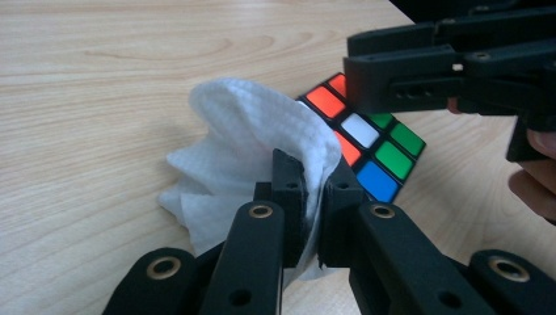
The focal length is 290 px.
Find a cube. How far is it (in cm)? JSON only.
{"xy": [373, 139], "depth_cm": 12.3}
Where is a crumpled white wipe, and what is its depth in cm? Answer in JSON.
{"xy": [251, 131], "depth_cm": 9.8}
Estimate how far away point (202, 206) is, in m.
0.108
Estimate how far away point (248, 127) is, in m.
0.098
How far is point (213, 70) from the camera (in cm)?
19.5
